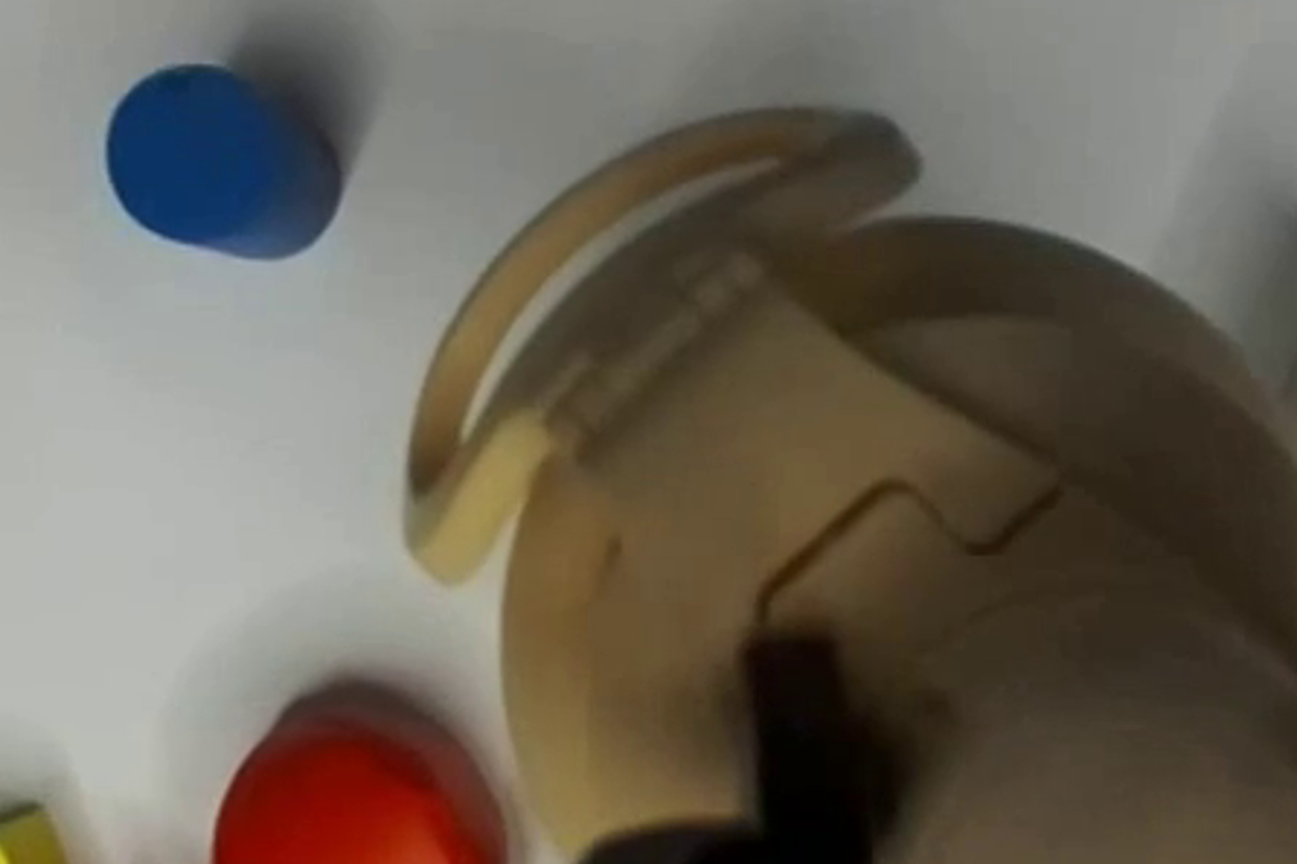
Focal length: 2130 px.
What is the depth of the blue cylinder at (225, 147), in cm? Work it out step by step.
True size: about 3.2 cm
Edges: (225, 65), (225, 254)
Size in pixels = 254 - 65 = 189 px
Distance = focal length * true size / size in pixels = 2130 * 3.2 / 189 = 36.1 cm
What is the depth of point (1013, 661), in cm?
15.7
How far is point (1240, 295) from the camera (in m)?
0.426
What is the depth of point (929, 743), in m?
0.156
